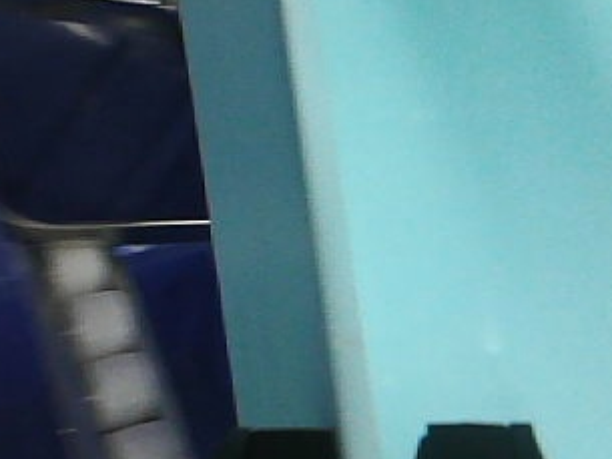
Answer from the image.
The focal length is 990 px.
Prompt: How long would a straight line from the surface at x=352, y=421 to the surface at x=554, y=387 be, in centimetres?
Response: about 12.5 centimetres

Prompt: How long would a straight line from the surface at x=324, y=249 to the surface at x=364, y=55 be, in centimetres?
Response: about 11.9 centimetres

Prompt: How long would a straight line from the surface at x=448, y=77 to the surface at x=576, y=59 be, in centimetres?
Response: about 3.6 centimetres

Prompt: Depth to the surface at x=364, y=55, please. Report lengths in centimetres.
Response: about 23.4 centimetres

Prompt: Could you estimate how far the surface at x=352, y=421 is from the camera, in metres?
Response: about 0.112 metres

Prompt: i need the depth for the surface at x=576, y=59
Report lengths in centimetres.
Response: about 24.5 centimetres

